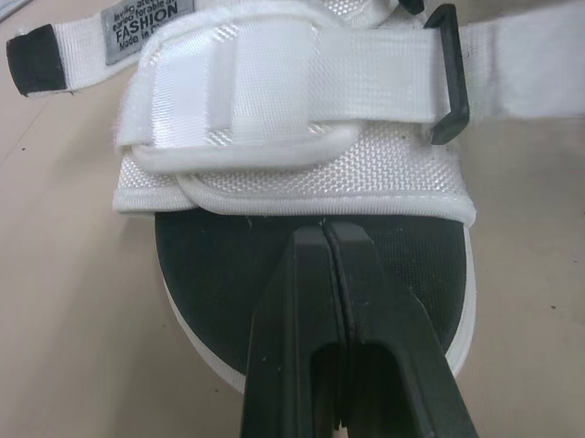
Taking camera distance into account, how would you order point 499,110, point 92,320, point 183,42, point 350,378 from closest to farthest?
point 350,378
point 499,110
point 183,42
point 92,320

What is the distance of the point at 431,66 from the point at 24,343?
0.163 meters

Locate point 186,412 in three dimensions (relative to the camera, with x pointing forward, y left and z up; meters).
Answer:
(0.099, 0.030, -0.054)

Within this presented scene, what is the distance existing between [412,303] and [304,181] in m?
0.045

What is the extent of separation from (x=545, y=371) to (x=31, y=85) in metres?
0.180

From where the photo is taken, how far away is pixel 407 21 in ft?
0.342

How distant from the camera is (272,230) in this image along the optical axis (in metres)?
0.101

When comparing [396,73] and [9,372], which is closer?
[396,73]

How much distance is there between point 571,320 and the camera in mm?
91

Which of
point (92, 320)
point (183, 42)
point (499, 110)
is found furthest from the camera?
point (92, 320)

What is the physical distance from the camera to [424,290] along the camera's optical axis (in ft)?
0.300

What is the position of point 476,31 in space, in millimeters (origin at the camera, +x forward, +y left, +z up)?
(86, -44, 45)

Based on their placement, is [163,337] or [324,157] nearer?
[324,157]

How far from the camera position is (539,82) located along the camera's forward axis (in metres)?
0.078

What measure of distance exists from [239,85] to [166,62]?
0.028 meters

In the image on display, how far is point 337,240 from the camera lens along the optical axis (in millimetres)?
84

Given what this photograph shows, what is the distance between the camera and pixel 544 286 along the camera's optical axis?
0.098 meters

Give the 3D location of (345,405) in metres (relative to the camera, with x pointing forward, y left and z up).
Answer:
(0.062, -0.009, -0.032)

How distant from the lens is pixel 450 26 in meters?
0.087

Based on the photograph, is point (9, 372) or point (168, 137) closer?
point (168, 137)

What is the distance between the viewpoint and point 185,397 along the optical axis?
0.102 metres

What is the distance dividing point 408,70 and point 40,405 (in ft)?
0.485
